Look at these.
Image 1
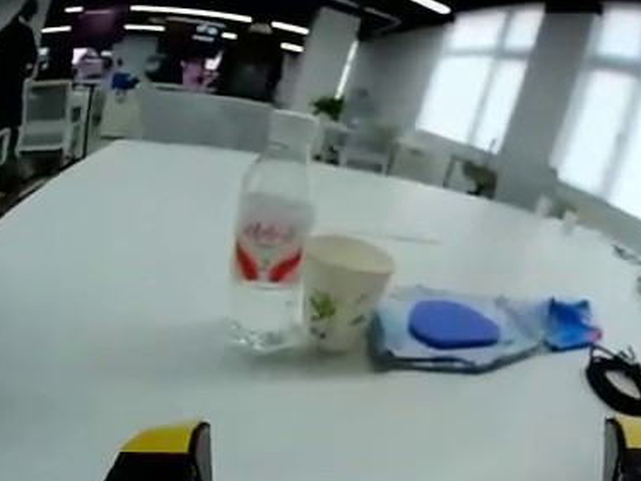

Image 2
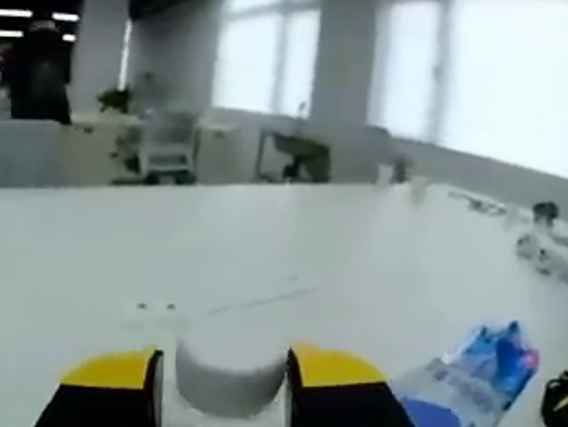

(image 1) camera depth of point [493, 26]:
128.4 inches
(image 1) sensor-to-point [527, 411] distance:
9.8 inches
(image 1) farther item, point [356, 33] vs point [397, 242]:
Point [356, 33]
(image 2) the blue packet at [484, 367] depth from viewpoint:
13.7 inches
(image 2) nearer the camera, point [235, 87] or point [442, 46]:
Point [442, 46]
